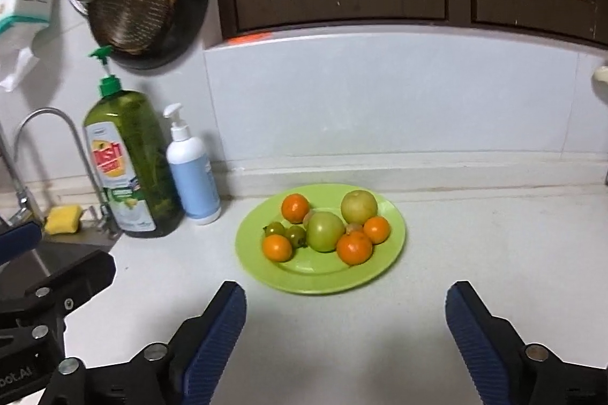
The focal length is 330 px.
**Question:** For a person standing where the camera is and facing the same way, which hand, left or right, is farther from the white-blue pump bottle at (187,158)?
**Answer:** Right

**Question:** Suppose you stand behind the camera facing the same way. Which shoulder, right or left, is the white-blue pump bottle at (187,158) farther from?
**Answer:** Right

